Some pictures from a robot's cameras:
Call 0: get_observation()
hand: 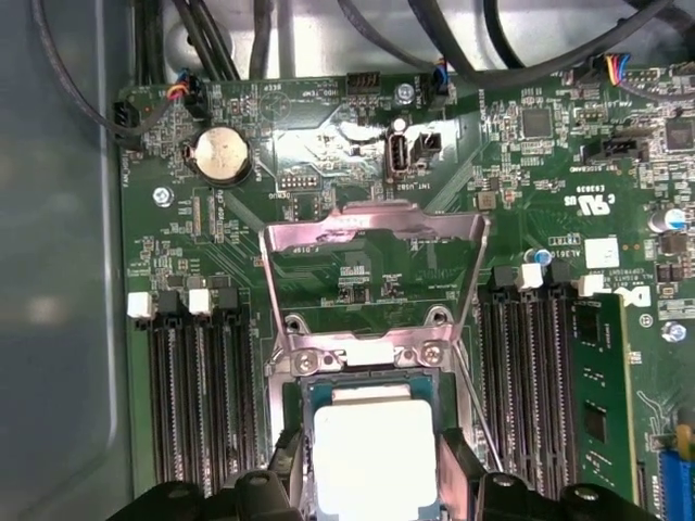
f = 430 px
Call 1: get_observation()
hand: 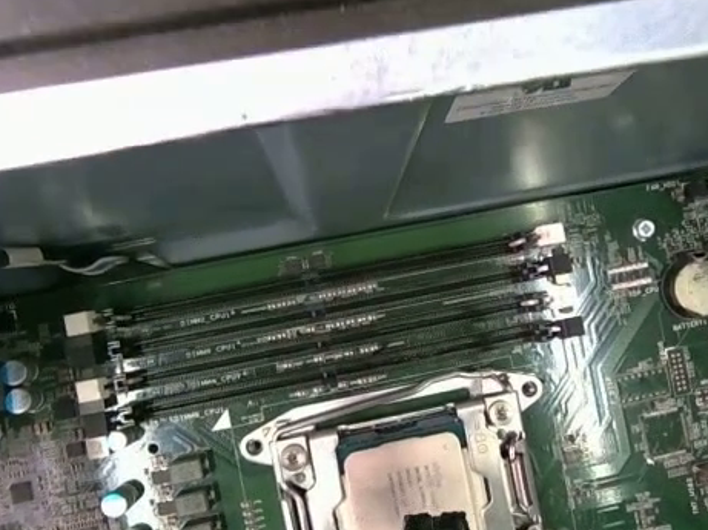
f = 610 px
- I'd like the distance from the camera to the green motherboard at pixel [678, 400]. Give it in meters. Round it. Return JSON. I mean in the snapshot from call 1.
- {"estimate_m": 0.21}
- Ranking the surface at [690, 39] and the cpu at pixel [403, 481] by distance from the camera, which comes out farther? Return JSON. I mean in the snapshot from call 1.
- {"estimate": "cpu at pixel [403, 481]"}
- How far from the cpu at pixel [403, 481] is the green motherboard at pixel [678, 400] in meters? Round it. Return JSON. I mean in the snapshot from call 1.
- {"estimate_m": 0.10}
